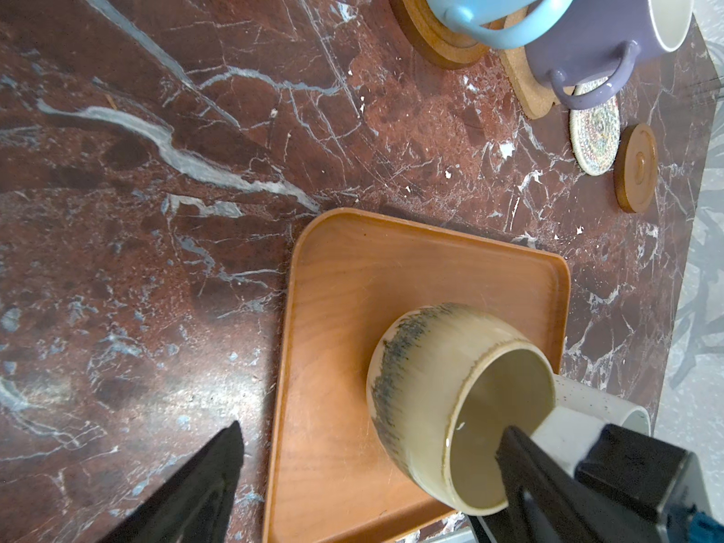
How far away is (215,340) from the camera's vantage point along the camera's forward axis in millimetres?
171

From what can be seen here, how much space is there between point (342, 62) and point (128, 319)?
18.1 centimetres

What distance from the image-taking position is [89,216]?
0.463ft

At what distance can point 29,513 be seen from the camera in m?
0.140

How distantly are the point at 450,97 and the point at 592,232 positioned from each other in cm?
26.4

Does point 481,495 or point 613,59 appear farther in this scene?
point 613,59

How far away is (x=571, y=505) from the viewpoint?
0.203 ft

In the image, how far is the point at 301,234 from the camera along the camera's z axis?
0.175 metres

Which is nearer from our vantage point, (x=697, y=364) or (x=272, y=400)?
(x=272, y=400)

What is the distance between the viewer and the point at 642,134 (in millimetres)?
396

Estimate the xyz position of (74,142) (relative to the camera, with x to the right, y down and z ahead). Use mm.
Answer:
(-125, -53, 137)

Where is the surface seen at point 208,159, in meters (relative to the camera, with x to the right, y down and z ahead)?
(-0.080, -0.055, 0.162)

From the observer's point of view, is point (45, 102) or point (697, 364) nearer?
point (45, 102)

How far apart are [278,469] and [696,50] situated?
32.09 inches

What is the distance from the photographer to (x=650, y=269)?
0.472m

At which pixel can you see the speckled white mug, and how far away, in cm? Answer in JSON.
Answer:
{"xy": [595, 402], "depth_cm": 23.6}

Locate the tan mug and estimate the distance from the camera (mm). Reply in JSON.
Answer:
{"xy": [421, 366], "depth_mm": 158}

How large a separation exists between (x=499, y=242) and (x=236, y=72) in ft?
0.730

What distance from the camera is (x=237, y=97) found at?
0.166 metres
